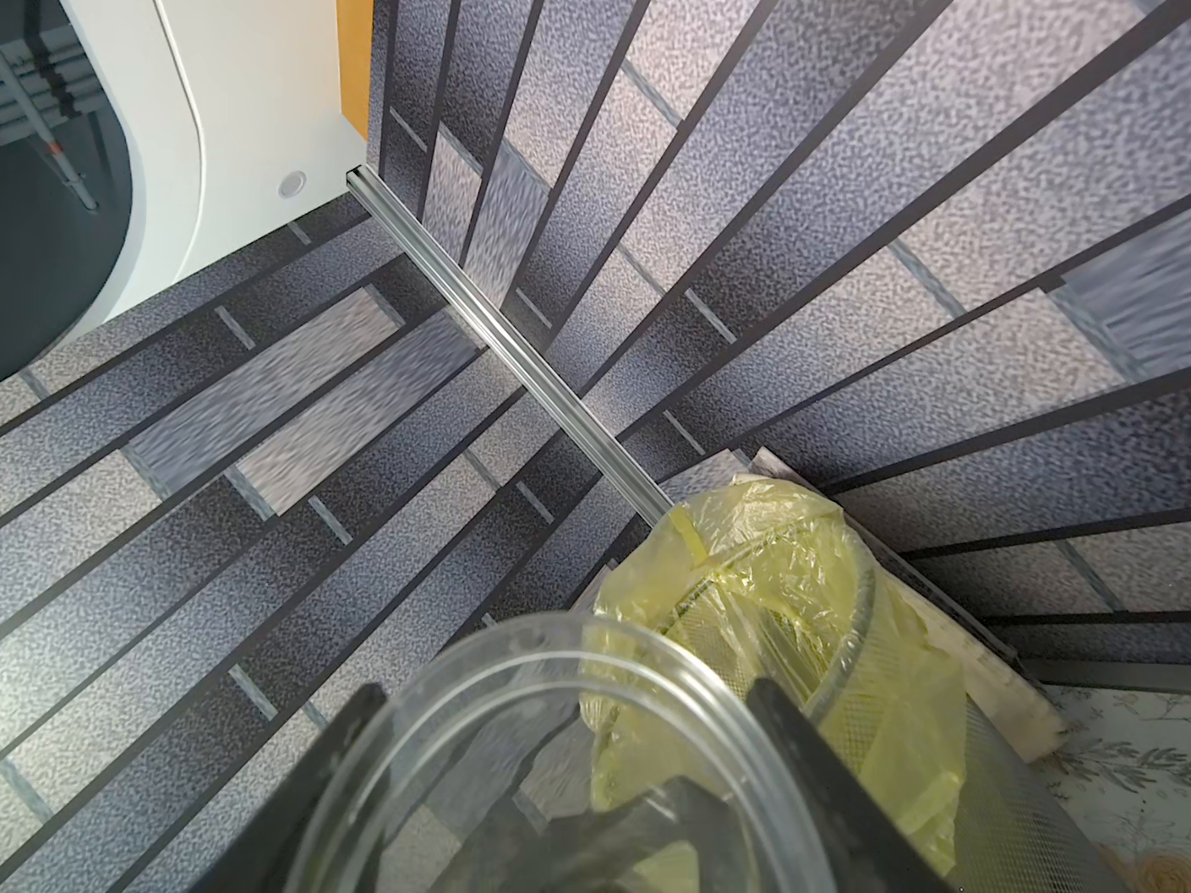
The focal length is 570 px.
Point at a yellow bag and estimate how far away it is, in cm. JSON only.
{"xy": [751, 574], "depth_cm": 47.3}
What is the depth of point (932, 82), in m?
0.357
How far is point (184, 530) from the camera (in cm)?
65.7
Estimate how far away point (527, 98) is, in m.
0.591
